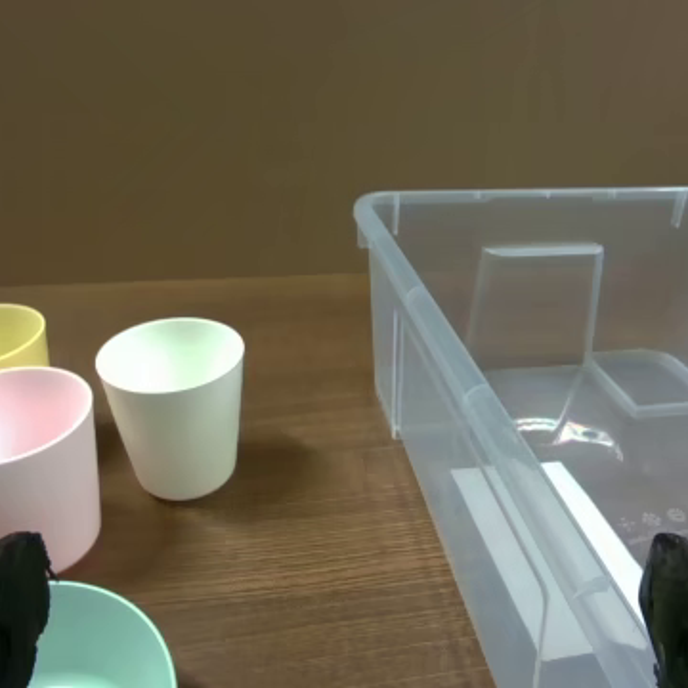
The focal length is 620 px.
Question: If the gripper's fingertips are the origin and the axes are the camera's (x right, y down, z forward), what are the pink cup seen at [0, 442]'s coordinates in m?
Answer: (-0.172, 0.014, 0.211)

